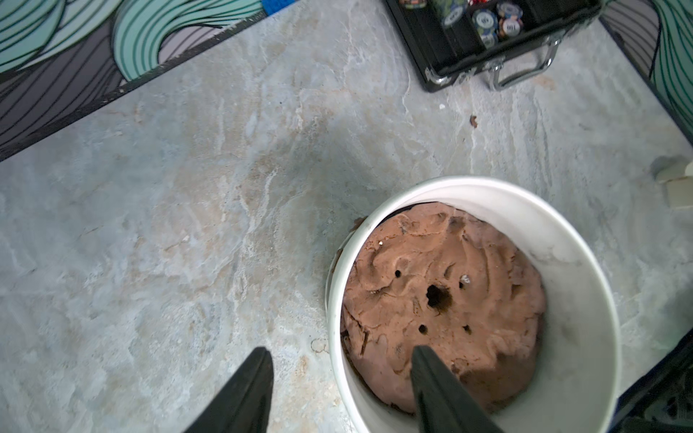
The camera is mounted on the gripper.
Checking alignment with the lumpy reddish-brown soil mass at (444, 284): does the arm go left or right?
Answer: right
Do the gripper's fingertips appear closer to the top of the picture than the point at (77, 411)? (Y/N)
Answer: Y.
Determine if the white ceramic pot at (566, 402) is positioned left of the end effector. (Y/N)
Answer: N.
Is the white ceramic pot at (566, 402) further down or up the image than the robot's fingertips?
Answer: Down.
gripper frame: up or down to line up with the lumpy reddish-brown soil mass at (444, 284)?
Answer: down
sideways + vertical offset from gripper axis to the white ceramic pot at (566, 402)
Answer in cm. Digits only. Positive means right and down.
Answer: (16.9, 11.0)
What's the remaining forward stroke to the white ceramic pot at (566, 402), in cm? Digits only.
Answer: 4.2
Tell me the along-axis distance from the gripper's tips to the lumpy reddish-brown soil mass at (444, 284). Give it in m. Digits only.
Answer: 0.107
